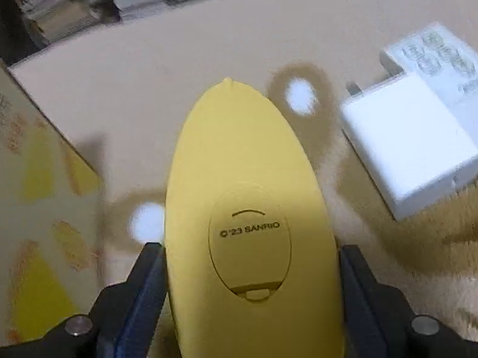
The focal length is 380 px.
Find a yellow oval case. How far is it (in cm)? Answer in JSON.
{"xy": [253, 280], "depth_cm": 11.0}
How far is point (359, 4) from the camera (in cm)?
28.7
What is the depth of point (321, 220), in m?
0.125
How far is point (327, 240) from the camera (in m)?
0.121
